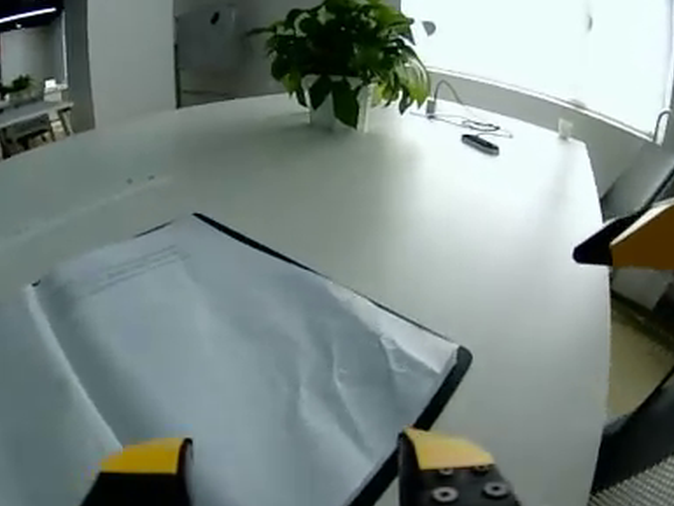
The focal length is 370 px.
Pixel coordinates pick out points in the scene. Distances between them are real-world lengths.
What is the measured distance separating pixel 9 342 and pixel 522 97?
236.2 centimetres

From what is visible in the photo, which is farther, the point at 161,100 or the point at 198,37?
the point at 198,37

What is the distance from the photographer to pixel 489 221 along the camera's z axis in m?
0.444

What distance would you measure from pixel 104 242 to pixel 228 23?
310.9cm

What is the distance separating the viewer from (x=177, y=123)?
836mm

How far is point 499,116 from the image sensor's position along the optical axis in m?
1.529

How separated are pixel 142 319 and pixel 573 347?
332mm

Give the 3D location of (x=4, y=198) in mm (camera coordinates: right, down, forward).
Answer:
(-550, -101, 426)

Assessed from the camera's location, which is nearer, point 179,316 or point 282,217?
point 179,316

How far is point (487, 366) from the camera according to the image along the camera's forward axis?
0.233m

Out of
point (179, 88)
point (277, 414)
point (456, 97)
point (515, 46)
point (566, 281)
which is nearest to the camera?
point (277, 414)

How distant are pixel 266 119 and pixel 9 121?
1902 millimetres

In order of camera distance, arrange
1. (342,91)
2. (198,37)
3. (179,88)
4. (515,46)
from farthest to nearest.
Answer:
(179,88), (198,37), (515,46), (342,91)

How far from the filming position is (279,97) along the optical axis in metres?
1.281

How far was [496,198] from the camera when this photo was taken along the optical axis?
1.711 feet

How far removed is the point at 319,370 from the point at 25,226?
42.4 cm

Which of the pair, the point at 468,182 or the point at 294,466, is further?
the point at 468,182

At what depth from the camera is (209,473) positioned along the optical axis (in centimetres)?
14.2

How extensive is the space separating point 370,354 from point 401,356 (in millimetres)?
19

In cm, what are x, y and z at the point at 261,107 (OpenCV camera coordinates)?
(-22.2, -44.9, 105.5)

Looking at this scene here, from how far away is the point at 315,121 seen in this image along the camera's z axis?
2.634 ft

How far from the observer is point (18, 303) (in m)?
0.217

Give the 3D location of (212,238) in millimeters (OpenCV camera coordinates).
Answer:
(-117, -14, 335)
